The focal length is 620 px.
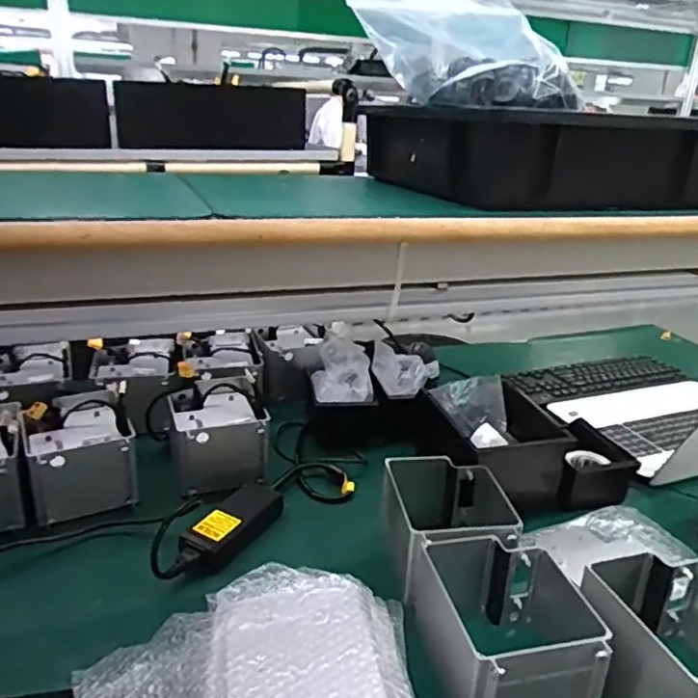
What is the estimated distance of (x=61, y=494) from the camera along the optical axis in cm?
74.8

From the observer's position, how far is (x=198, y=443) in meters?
0.80

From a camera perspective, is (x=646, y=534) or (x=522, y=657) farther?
(x=646, y=534)

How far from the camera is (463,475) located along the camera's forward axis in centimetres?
77.2

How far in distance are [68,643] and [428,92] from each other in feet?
2.07

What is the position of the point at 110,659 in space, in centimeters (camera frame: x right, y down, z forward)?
(-22.1, 28.8, 57.3)

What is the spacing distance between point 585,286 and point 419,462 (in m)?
0.30

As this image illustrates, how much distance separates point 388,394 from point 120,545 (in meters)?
0.45

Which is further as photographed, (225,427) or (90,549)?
(225,427)

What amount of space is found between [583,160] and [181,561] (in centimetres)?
57.9

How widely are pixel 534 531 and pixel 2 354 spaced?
77.8cm

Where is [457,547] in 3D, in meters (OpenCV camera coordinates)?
(0.113, 0.206, 0.643)

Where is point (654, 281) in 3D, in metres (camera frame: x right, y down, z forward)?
(0.302, -0.067, 0.611)

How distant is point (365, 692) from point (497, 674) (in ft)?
0.35

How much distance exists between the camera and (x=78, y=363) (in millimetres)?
917

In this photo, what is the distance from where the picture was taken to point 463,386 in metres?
0.92

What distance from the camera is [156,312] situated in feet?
1.43

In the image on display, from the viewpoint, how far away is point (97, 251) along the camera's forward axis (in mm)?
371

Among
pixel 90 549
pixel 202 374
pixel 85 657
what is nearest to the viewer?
pixel 85 657

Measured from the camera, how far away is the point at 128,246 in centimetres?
37.9

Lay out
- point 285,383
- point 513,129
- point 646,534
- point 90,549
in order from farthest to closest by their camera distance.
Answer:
point 285,383 → point 646,534 → point 90,549 → point 513,129

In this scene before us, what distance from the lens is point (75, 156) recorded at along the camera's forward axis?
92.6cm
